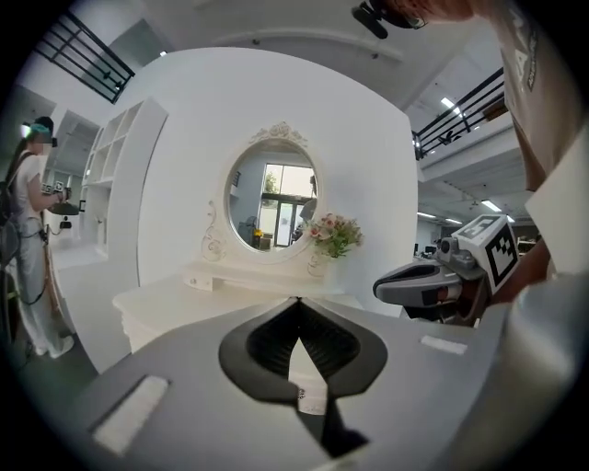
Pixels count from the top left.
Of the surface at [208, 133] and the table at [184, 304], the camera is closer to the table at [184, 304].
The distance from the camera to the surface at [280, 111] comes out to 26 inches.
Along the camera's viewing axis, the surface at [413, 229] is 28 inches out.
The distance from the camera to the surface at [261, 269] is 25 inches.
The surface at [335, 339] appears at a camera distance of 3 inches.
